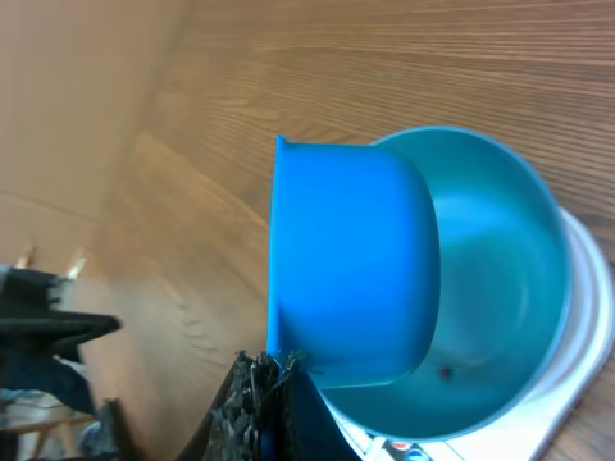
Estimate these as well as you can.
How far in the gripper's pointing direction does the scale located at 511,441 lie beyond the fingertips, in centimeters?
8.9 centimeters
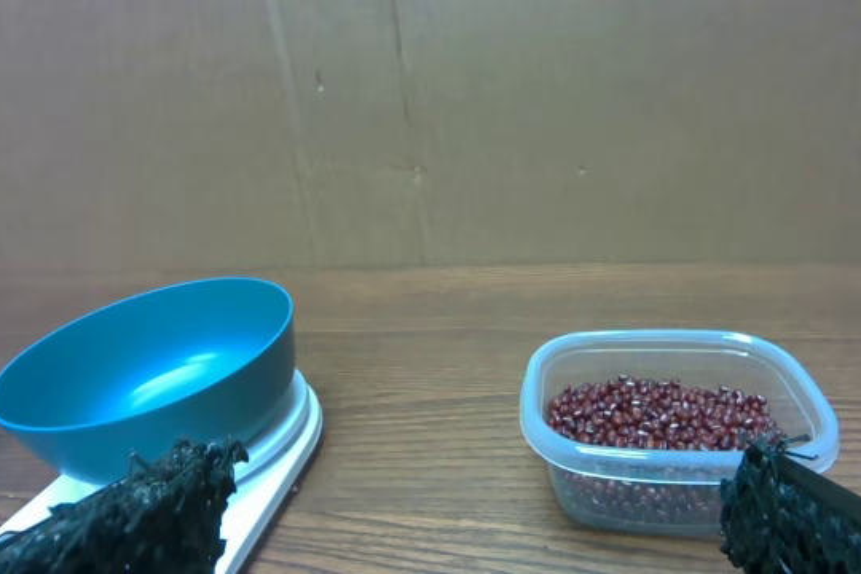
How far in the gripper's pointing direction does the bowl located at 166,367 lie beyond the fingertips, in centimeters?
25.2 centimeters
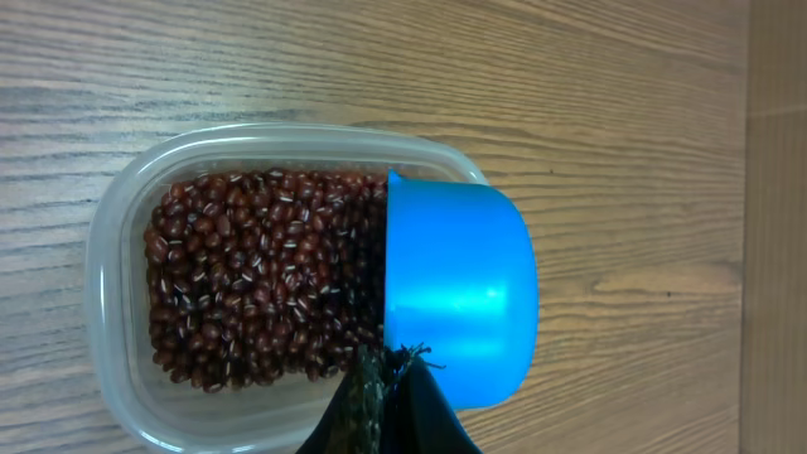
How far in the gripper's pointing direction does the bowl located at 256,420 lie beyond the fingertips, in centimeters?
4.3 centimeters
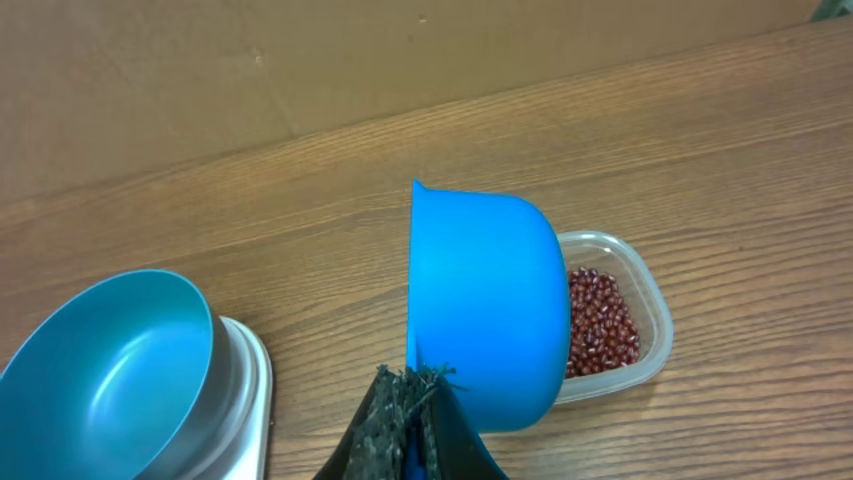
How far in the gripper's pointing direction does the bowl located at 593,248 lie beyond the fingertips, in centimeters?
22.6 centimeters
